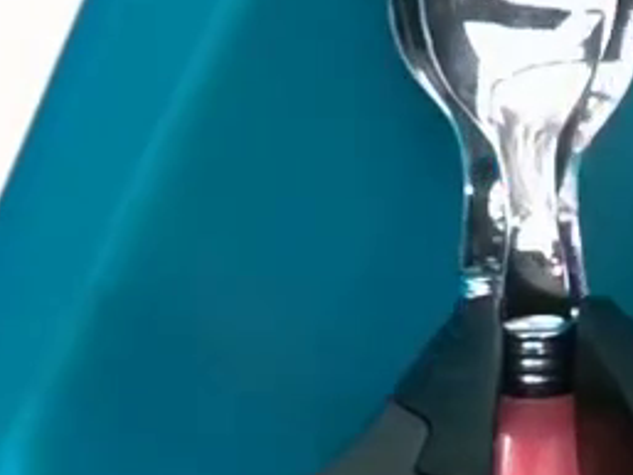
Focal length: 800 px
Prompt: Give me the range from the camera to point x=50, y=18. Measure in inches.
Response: I'd estimate 5.1 in.

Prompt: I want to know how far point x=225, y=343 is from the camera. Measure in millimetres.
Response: 153 mm from the camera.

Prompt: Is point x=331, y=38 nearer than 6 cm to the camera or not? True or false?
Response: False

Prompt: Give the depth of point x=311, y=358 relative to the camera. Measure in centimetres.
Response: 15.4 cm from the camera.

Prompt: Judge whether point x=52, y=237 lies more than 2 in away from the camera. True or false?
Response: True

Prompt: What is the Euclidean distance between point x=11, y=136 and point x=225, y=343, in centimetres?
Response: Estimated: 5.0 cm.

